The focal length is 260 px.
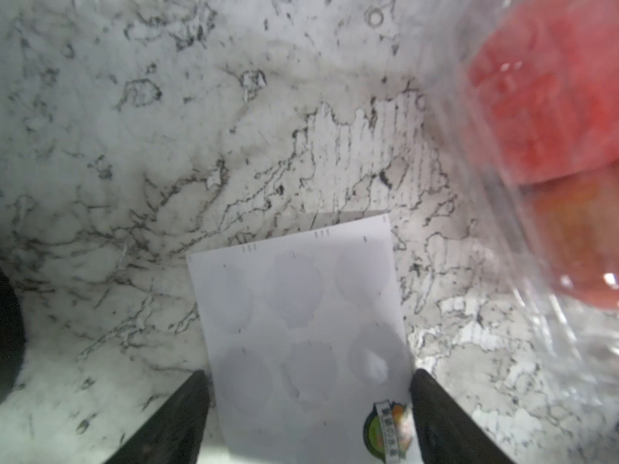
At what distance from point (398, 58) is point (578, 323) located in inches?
3.80

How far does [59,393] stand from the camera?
0.088 meters

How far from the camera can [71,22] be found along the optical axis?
77 millimetres

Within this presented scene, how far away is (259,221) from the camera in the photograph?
0.270ft

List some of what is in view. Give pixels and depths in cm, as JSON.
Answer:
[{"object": "sticker sheet", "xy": [298, 305], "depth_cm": 8.3}]

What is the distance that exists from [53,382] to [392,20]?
0.156 m

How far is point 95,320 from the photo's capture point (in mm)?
85

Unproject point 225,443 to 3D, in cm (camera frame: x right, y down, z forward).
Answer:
(-2.9, 6.8, 8.7)

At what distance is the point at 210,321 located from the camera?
0.277 feet

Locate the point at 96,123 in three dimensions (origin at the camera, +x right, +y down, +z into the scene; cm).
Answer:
(-6.7, -3.2, 8.0)

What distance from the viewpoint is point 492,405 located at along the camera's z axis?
8.7 centimetres

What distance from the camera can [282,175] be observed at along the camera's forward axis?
8.1 centimetres

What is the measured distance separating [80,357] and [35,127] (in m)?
0.072

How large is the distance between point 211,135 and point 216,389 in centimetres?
7.8

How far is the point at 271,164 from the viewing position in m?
0.081
